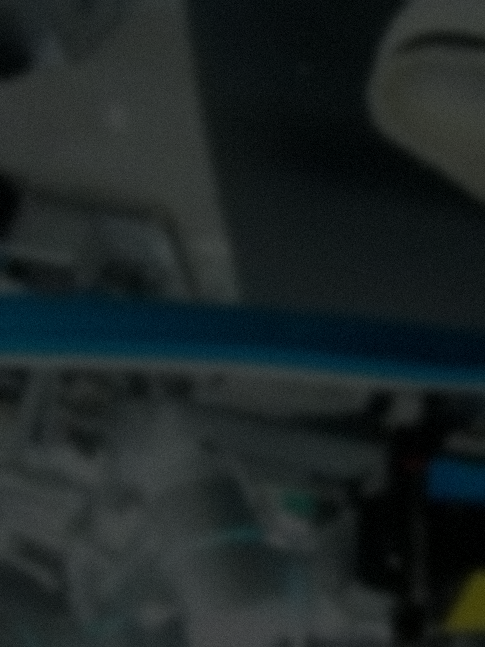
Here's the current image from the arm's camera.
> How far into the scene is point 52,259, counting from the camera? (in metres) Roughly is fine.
1.8
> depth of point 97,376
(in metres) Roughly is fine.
3.9
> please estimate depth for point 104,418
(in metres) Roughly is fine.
3.8
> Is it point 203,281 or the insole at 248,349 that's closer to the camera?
insole at 248,349
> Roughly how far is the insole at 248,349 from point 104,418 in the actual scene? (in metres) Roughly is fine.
4.0
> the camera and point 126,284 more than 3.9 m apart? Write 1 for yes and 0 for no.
0
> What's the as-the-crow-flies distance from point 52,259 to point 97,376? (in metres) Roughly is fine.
2.2
